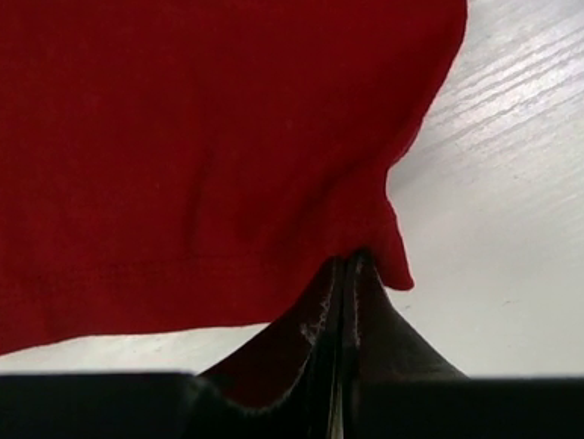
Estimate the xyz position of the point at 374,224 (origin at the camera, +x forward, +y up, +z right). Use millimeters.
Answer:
(186, -2, 26)

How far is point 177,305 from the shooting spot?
0.207 meters

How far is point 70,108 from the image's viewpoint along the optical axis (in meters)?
0.188

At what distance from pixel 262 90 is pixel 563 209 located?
10.7 centimetres

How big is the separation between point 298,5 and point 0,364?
0.161 metres

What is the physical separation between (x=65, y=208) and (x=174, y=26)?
0.068m

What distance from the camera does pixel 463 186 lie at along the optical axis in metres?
0.191

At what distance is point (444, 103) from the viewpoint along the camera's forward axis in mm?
181

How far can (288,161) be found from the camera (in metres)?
0.187

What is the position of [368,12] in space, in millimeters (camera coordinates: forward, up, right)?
(169, 60, 22)

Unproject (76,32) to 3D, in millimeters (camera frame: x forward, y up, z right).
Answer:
(179, 54, -62)

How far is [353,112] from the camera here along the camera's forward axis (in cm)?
17.9

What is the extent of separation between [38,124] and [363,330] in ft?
0.446

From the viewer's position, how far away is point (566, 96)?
178 mm

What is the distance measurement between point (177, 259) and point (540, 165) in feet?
0.403

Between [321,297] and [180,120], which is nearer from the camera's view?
[321,297]

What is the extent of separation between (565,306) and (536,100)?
77mm

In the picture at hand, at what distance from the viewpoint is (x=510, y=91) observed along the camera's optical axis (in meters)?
0.179

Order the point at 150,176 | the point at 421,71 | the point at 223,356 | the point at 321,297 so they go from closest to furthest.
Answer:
1. the point at 321,297
2. the point at 421,71
3. the point at 150,176
4. the point at 223,356

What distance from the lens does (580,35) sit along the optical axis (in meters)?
0.171

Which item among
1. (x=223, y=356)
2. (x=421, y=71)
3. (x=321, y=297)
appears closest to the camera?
(x=321, y=297)

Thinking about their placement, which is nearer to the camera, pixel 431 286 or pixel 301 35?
pixel 301 35
